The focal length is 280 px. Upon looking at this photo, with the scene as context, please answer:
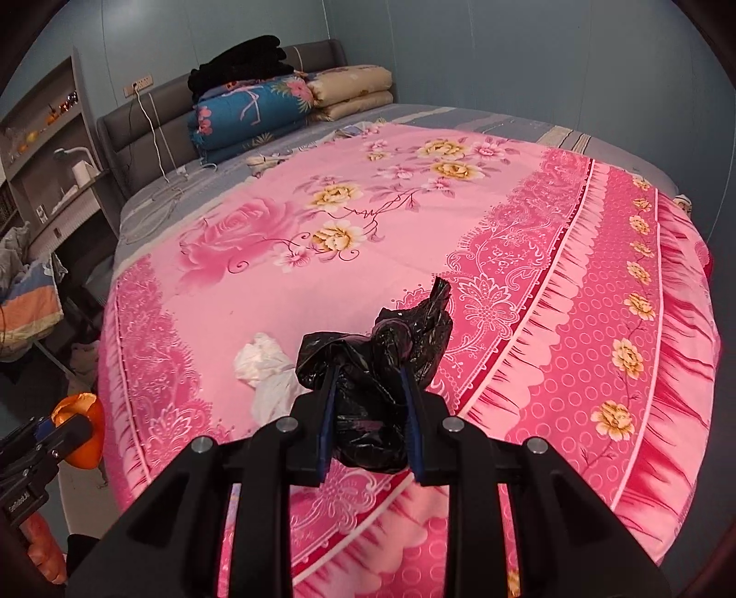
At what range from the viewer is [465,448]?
67 mm

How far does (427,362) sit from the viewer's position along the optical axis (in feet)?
0.421

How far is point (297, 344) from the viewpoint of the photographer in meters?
0.310

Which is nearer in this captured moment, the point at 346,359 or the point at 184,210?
the point at 346,359

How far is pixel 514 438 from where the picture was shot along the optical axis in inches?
7.82

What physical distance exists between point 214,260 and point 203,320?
16.2 cm

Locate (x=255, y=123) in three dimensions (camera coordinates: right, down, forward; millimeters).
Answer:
(-540, -823, 1059)

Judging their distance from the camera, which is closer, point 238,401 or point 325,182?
point 238,401

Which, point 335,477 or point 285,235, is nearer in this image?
point 335,477

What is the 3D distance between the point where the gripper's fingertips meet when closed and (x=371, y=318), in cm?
19.3

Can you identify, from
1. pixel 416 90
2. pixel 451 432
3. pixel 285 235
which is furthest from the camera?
pixel 416 90

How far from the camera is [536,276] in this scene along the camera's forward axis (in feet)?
1.031

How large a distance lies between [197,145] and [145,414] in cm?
140.9

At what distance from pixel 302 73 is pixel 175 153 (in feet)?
2.908

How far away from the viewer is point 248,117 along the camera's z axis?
1009 millimetres

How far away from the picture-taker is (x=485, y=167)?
554 millimetres

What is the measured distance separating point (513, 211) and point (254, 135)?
1259 mm

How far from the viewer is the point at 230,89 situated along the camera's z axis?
37.63 inches

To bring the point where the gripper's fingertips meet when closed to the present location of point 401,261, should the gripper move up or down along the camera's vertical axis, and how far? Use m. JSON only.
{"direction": "up", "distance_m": 0.087}

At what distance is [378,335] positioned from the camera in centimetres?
11.8

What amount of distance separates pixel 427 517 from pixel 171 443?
10.52 inches

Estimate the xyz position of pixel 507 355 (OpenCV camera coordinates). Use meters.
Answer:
(0.137, 0.056, 0.255)

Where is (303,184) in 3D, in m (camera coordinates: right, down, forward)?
(-0.160, -0.276, 0.630)

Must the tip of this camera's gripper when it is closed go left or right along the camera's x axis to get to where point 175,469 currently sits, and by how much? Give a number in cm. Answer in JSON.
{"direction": "left", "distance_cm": 5.3}

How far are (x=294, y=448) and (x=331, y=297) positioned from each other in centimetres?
29.2

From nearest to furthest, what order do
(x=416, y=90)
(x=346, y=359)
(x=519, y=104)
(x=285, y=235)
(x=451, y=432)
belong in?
(x=451, y=432) < (x=346, y=359) < (x=285, y=235) < (x=519, y=104) < (x=416, y=90)

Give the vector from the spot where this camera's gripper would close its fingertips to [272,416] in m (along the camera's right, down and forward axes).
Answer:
(-0.087, 0.065, 0.093)
